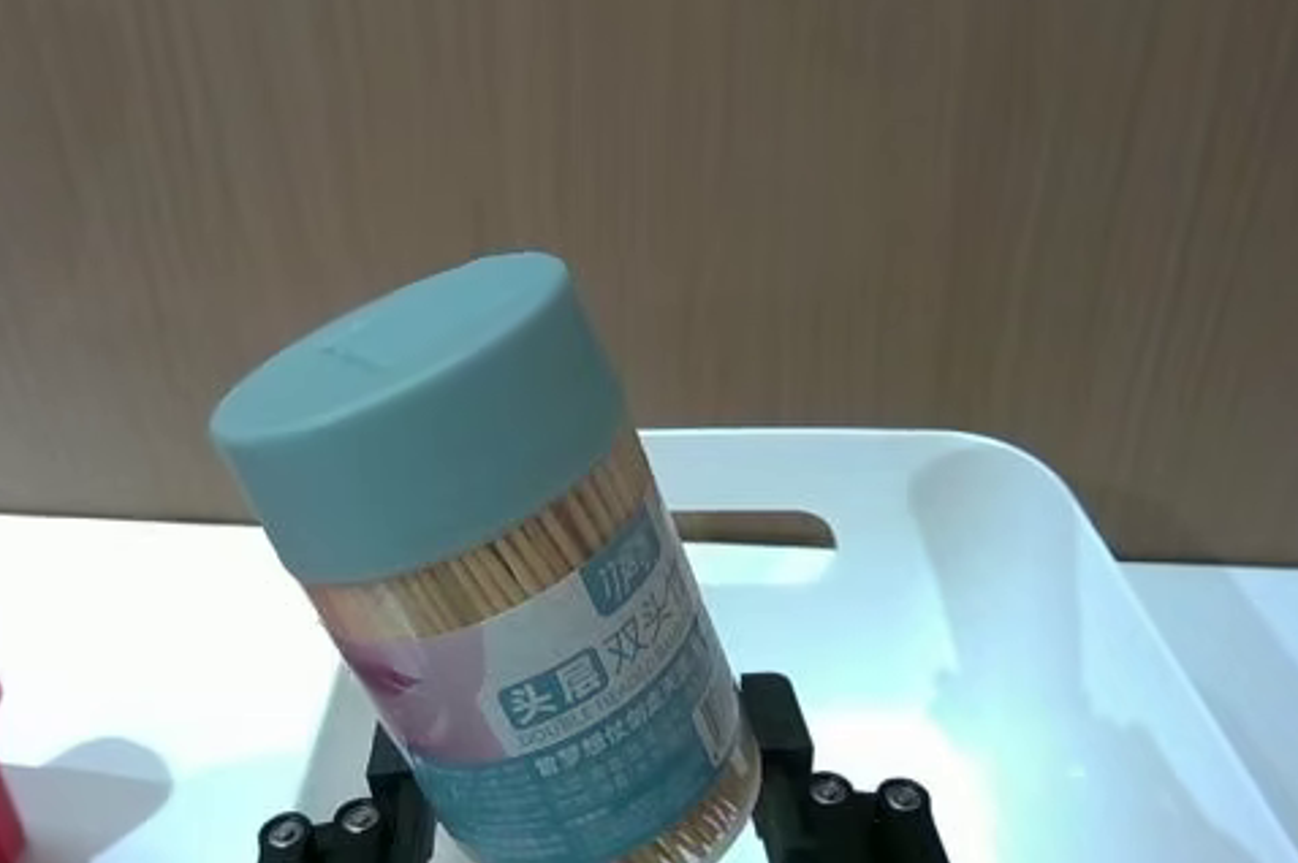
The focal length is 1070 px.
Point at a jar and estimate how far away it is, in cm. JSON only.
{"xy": [438, 457], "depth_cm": 10.6}
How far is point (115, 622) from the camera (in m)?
0.445
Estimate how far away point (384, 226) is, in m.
0.402
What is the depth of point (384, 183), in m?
0.393
